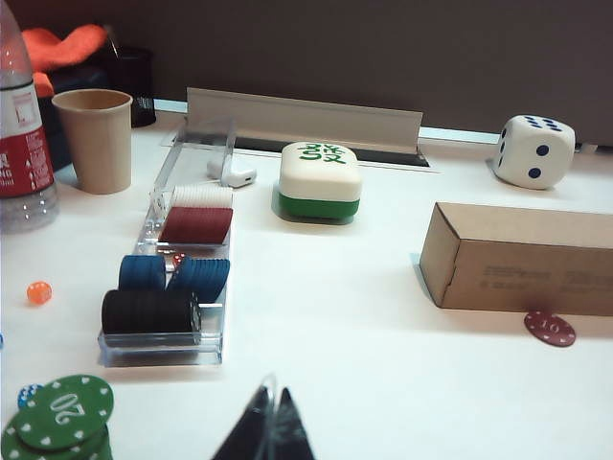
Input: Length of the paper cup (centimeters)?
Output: ~11.0 cm.
